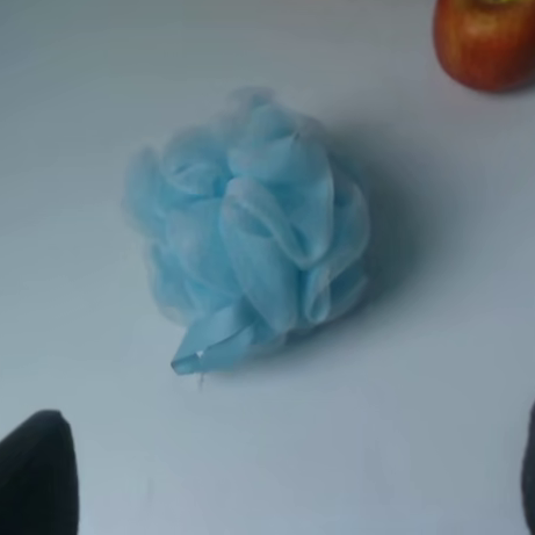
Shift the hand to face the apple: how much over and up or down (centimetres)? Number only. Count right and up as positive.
[14.2, 3.8]
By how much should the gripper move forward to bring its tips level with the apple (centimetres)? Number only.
36.8
